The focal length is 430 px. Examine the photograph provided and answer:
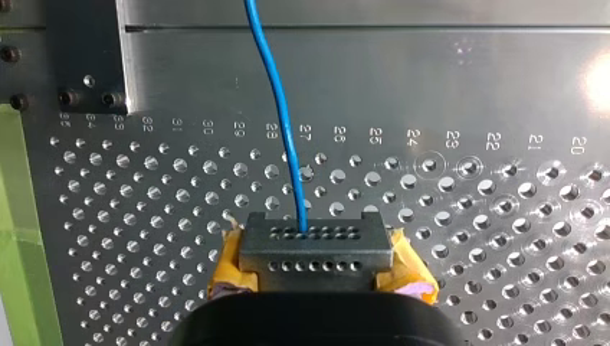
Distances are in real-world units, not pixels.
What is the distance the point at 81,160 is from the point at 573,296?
30.9 centimetres

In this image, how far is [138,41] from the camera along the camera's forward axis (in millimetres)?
253

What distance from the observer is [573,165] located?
220mm

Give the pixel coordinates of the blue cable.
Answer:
(281, 123)

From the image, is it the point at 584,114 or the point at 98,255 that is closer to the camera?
the point at 584,114

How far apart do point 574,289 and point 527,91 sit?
112mm

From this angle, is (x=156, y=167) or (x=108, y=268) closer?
(x=156, y=167)

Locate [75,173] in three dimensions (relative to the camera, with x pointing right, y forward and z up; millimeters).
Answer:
(-155, 291, 8)

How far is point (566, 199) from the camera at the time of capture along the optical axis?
226 mm

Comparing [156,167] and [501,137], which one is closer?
[501,137]

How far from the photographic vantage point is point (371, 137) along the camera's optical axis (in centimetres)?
23.9

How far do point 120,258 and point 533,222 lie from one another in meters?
0.26

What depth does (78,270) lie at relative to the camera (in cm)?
31.5

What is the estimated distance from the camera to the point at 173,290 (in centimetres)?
30.2

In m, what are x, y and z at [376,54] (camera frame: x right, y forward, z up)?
(0.036, 0.226, 0.068)

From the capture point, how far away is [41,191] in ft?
0.99

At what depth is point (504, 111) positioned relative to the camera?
0.22 metres

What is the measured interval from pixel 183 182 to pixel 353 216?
0.11 metres
